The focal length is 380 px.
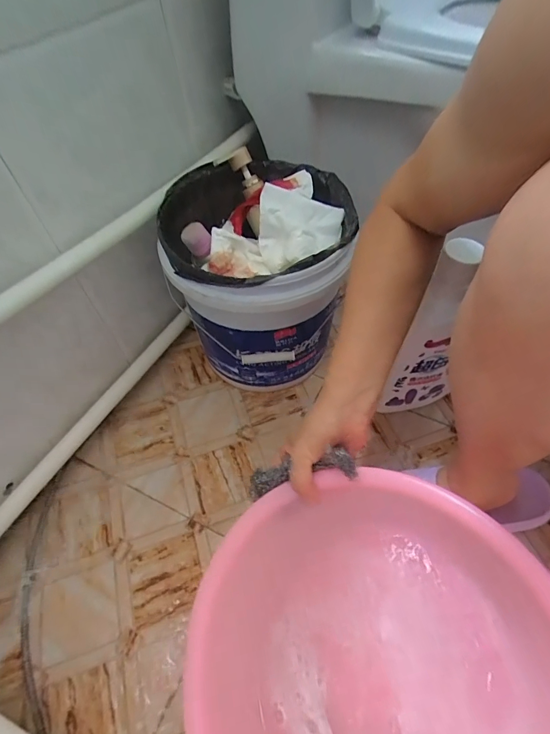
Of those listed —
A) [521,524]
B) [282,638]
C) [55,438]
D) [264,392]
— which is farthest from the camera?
[264,392]

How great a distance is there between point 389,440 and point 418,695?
30.9 centimetres

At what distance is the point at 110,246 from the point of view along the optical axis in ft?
1.605

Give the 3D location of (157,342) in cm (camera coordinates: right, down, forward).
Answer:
(-20.7, -4.2, 66.5)

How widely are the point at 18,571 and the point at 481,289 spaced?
0.600 m

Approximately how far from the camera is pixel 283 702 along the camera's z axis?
1.266 ft

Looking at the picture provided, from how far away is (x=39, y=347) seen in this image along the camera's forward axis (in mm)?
469

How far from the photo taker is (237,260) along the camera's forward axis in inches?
19.26

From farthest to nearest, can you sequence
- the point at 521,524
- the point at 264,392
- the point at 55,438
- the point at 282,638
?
1. the point at 264,392
2. the point at 55,438
3. the point at 521,524
4. the point at 282,638

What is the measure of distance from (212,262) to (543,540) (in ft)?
1.835

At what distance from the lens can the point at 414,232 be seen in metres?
0.345

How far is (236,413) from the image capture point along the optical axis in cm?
61.6

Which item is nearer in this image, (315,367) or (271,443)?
(271,443)

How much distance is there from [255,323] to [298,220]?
0.163 metres

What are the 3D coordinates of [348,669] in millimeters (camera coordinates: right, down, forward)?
(76, 314, 391)

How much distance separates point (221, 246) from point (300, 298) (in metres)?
0.127

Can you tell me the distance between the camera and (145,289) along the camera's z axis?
59.8 centimetres

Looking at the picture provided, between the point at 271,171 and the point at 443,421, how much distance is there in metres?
0.469

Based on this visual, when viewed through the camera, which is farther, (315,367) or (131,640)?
(315,367)

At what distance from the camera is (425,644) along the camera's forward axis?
1.241ft

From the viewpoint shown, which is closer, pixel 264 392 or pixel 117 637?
pixel 117 637

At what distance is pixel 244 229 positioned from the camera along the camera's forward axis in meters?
0.567

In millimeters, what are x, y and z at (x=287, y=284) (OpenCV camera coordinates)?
(15, -95, 431)
